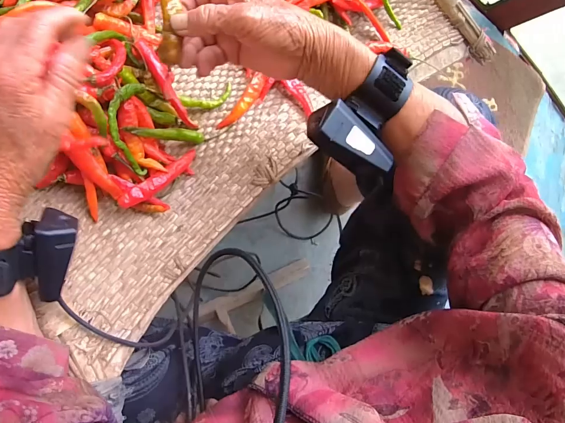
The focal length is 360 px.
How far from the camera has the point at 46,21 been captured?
0.485 ft

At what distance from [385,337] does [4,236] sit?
307mm

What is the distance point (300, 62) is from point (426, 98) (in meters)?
0.10

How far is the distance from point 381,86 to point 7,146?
0.25m

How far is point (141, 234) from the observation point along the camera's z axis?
0.34 meters

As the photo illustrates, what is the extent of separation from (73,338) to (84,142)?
0.17 m

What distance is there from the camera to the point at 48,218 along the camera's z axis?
0.21 metres

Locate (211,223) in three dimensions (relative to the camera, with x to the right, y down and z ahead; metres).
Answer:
(-0.069, 0.012, 0.350)

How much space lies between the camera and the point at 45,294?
0.22 metres

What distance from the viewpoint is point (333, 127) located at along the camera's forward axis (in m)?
0.25

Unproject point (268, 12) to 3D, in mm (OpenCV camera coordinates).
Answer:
(-5, -133, 216)

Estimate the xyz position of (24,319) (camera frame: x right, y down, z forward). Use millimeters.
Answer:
(-184, 84, 207)

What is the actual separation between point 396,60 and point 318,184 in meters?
0.51

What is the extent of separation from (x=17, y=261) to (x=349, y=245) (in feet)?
1.15

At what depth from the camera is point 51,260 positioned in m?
0.21

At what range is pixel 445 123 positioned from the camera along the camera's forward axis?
25.4 cm

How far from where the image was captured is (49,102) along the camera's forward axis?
0.17 meters

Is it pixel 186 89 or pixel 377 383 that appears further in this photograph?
pixel 186 89

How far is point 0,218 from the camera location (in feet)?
0.54
